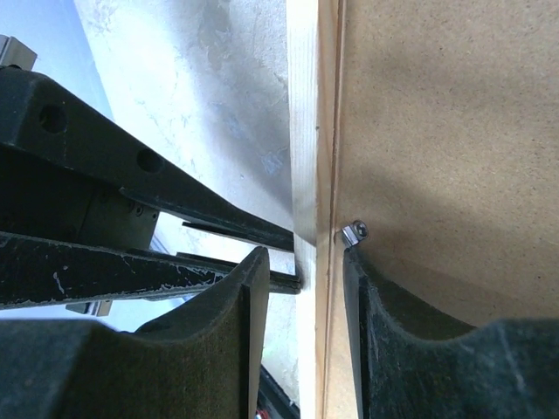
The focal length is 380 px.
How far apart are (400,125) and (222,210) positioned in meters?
0.076

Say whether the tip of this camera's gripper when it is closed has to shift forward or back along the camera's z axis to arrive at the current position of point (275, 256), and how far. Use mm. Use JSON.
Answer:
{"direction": "forward", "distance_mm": 54}

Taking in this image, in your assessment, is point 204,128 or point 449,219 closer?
point 449,219

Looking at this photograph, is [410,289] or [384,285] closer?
[384,285]

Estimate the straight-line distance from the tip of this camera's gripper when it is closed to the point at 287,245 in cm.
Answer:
2.0

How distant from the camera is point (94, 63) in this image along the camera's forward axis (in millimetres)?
414

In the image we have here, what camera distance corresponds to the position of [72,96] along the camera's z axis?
0.115m

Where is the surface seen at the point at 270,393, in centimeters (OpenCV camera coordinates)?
(-0.8, 17.7, 36.2)

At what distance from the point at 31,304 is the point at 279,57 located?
120mm

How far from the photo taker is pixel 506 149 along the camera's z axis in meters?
0.085

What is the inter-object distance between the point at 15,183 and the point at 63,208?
0.019m

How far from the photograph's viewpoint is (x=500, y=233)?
3.68 inches

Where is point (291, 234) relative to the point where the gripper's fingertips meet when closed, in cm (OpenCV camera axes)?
(-0.5, -0.7, 2.0)

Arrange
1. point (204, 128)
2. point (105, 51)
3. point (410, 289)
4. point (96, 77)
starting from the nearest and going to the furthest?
point (410, 289) → point (204, 128) → point (105, 51) → point (96, 77)

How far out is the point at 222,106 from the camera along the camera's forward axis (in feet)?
0.701

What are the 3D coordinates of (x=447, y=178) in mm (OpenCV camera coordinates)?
(46, -8, 100)

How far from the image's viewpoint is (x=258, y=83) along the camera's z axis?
6.89 inches

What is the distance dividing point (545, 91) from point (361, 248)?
0.082 m

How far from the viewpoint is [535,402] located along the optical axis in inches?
1.10

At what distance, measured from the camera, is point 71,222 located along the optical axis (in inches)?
5.51

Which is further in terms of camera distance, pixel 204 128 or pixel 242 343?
pixel 204 128

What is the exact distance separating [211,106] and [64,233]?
0.116 meters

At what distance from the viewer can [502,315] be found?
10.3 centimetres

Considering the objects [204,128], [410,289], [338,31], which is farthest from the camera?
[204,128]

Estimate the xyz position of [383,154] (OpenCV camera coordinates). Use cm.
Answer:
(3.2, -1.7, 11.5)

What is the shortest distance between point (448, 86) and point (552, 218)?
39 millimetres

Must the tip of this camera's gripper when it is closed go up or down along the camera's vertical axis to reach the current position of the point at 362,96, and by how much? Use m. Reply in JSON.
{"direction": "up", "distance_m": 0.052}
